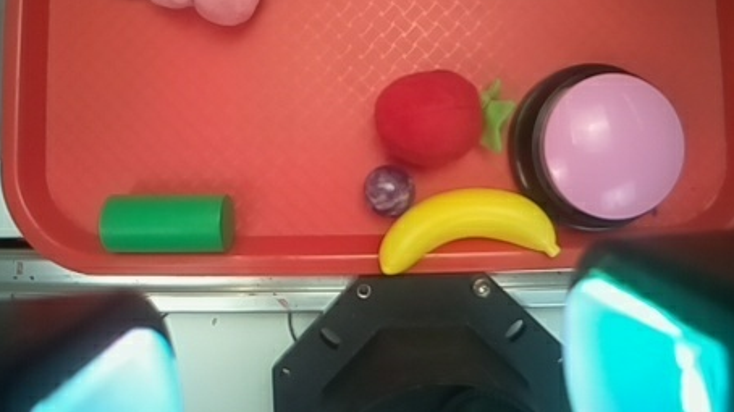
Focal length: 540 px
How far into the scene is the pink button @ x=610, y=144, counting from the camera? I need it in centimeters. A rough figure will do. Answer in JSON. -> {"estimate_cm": 25}
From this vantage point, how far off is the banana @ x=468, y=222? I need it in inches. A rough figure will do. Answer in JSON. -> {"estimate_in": 10}
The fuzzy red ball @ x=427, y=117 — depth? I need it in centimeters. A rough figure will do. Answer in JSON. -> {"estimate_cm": 25}
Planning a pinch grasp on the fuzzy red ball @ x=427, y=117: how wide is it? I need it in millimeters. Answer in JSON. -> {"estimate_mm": 51}
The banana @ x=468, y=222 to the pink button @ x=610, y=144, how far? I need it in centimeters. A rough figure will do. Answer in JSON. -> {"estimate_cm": 8}
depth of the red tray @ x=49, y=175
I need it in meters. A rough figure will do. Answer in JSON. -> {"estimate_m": 0.28}
